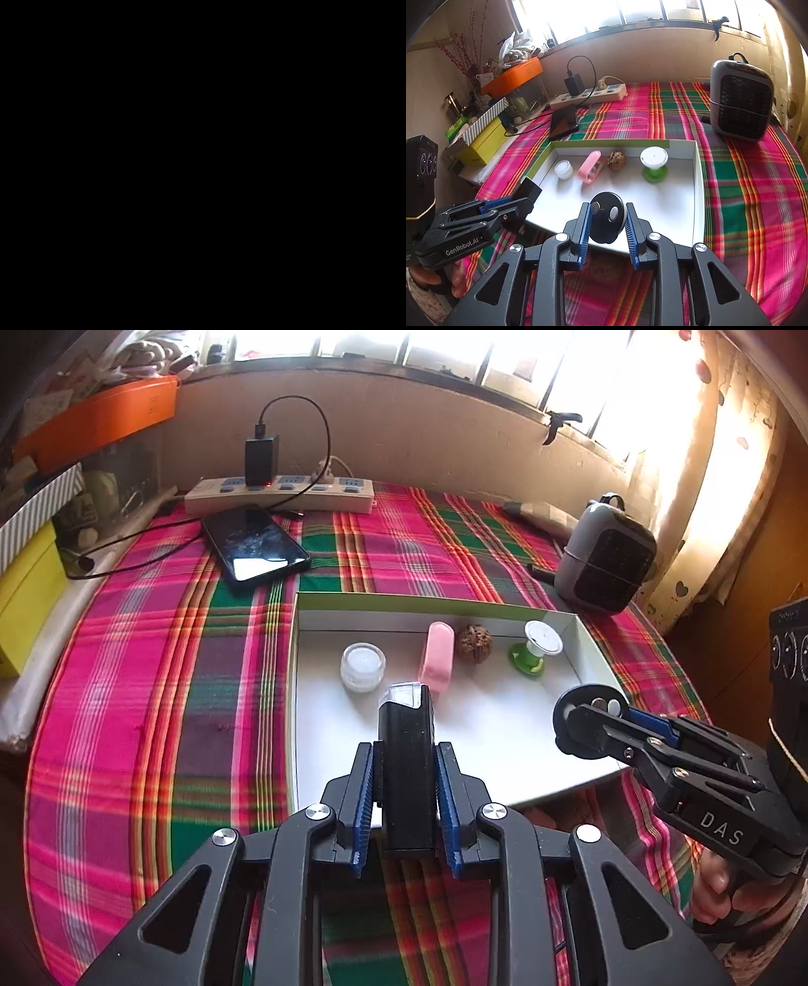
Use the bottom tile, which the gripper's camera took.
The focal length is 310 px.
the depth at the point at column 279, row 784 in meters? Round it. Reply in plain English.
I'd estimate 0.15 meters.
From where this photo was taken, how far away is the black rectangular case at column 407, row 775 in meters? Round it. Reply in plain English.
The depth is 0.10 meters.
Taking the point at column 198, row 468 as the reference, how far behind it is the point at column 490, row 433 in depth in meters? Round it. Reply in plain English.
About 0.07 meters.
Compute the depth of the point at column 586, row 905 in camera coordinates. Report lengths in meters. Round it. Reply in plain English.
The point at column 586, row 905 sits about 0.04 meters away.
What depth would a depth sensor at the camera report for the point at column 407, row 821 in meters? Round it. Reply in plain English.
The camera is 0.10 meters from the point at column 407, row 821.
